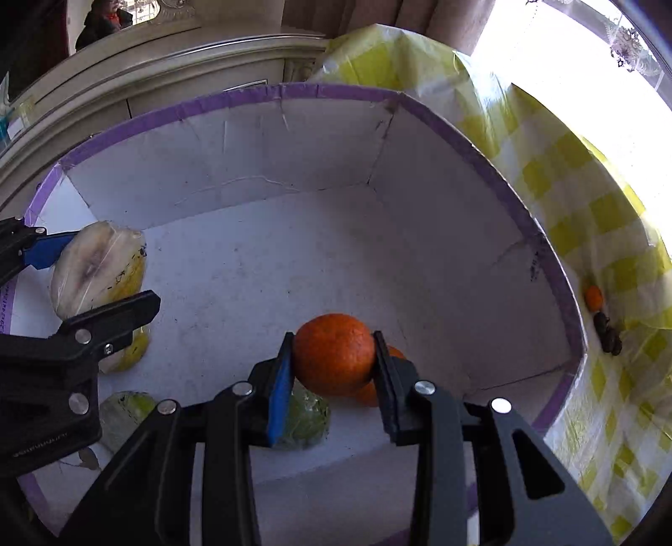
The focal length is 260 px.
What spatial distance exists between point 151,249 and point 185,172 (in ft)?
0.260

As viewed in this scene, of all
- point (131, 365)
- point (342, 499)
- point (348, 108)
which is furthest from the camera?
point (348, 108)

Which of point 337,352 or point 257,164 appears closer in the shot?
point 337,352

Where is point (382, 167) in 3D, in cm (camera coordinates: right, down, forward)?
(4.8, -11.0, 24.2)

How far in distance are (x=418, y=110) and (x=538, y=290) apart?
0.534 feet

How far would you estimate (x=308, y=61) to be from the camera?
351mm

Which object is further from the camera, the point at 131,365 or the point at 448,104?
the point at 448,104

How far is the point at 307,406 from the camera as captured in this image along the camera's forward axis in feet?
0.453

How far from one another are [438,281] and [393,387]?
0.154m

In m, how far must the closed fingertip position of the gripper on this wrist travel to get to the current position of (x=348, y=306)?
0.078

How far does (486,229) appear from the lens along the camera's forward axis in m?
0.159

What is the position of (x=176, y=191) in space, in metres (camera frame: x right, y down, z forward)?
(-0.142, -0.076, 0.192)

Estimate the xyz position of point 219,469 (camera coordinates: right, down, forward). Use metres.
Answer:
(-0.027, 0.046, 0.044)

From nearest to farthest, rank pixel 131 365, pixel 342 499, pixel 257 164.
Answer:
1. pixel 342 499
2. pixel 131 365
3. pixel 257 164

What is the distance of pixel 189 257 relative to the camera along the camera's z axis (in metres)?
0.202

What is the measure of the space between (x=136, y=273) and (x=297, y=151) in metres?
0.171

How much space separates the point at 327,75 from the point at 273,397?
0.722ft

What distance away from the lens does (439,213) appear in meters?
0.196

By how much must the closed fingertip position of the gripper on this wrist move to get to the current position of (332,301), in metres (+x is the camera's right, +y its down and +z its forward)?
(-0.003, -0.017, 0.076)

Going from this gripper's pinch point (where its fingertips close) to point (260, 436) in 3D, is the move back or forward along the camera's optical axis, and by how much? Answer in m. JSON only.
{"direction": "back", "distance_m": 0.065}

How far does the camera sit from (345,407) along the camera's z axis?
0.551ft

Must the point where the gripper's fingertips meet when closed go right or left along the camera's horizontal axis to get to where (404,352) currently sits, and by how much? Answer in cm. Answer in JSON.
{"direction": "right", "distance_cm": 5.4}

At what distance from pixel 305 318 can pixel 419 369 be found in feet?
0.324

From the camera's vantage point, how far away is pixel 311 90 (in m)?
0.162

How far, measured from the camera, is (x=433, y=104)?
0.686 feet

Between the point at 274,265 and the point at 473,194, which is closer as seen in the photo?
the point at 473,194

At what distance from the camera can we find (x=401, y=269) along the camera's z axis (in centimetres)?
22.9
